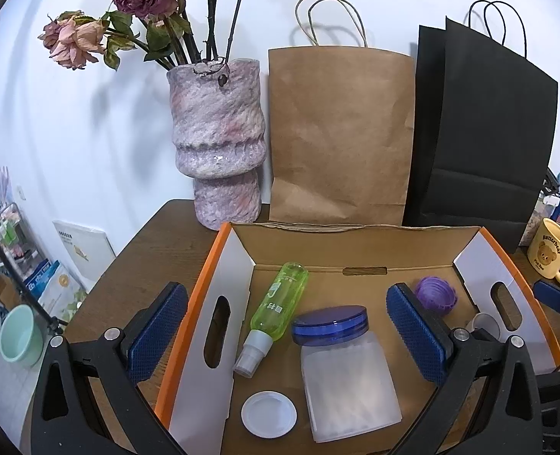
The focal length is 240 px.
The blue lid seen at [330, 326] lies at roughly 6 inches from the camera.
For the brown paper bag seen at [341, 136] versus the green spray bottle seen at [280, 305], closer to the camera is the green spray bottle.
From where the picture was taken, the cardboard box seen at [364, 246] is about 10 inches away.
The picture puts the white lid seen at [268, 414] at a depth of 5 inches.
From the lens, point [214, 377] is about 6 inches away.
Relative to the camera, point [212, 284] sits at a depth of 7 inches.
